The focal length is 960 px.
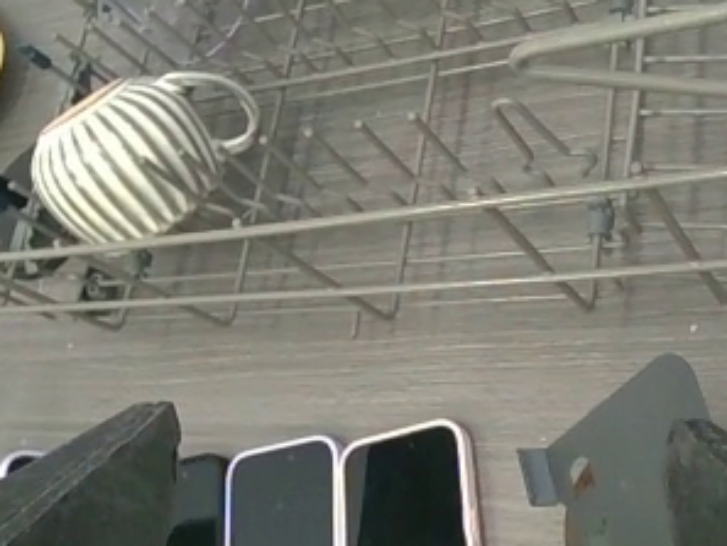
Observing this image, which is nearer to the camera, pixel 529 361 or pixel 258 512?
pixel 529 361

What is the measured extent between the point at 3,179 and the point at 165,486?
617 mm

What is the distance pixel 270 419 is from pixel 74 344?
19.0 cm

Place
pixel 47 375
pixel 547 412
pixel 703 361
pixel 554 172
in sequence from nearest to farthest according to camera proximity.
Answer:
pixel 703 361
pixel 547 412
pixel 554 172
pixel 47 375

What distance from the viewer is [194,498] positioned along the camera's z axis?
0.558m

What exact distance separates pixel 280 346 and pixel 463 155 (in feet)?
0.516

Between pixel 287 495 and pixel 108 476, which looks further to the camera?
pixel 287 495

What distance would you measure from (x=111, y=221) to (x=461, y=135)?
0.667 ft

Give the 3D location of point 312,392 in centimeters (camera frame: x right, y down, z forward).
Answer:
(-2.9, 7.0, 55.5)

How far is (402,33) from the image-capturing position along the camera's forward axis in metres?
0.613

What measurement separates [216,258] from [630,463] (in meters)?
0.355

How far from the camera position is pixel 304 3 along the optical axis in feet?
2.150

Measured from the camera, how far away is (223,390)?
592mm

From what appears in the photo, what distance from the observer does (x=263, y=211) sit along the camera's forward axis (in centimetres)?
61.9

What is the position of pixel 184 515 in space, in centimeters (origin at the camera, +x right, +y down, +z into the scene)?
(-10.3, 14.1, 55.7)

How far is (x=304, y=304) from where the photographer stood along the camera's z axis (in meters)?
0.582

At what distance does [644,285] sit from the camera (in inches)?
18.48

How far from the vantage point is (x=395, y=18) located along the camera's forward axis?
609 mm

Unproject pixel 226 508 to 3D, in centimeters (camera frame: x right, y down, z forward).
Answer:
(-7.7, 13.3, 54.3)

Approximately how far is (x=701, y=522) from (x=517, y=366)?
369 mm

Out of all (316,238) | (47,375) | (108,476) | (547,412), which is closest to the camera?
(108,476)

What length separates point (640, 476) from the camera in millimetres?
341

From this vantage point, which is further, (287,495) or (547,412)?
(287,495)
